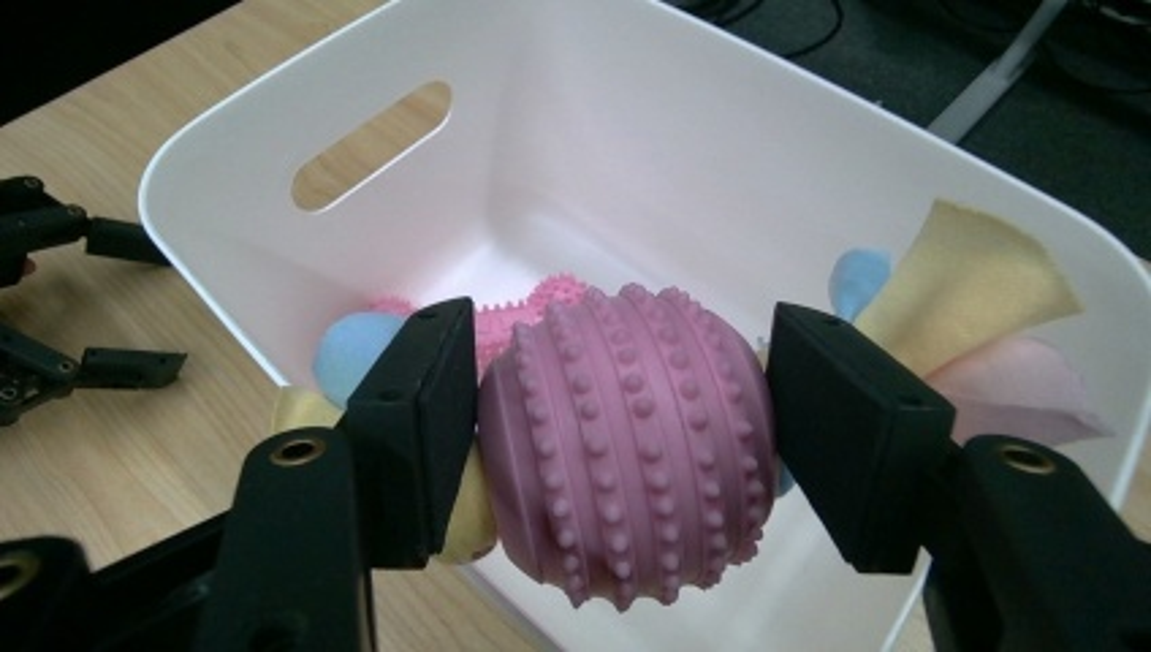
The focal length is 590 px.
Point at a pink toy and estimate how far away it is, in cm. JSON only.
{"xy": [628, 444], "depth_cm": 8.7}
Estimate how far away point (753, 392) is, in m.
0.09
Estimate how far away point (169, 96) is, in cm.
41.0
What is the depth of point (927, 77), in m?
1.39
